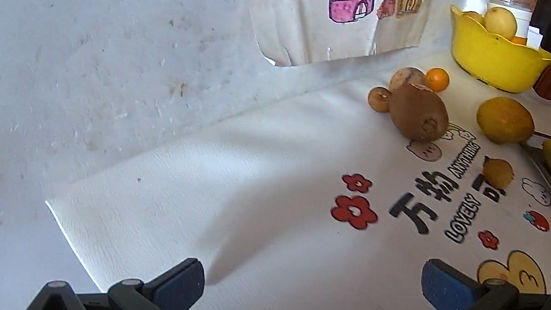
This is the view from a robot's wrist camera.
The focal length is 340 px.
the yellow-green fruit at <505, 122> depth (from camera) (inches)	12.9
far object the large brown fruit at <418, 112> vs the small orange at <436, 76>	small orange
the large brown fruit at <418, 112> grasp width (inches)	2.3
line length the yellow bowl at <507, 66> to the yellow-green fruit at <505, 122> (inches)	8.3
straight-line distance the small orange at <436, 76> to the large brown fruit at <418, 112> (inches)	6.9
